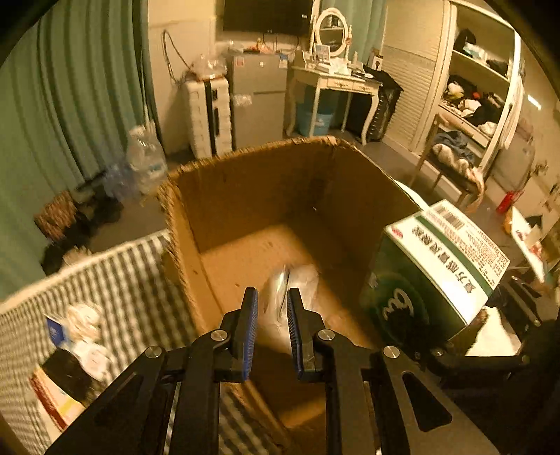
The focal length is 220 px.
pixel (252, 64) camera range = 103.4 cm
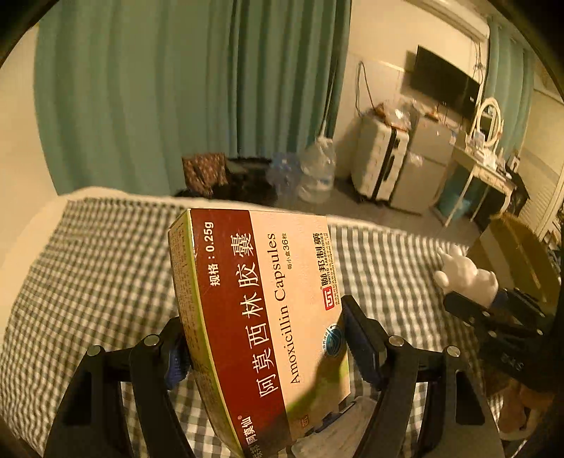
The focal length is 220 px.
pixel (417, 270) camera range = 30.3 cm
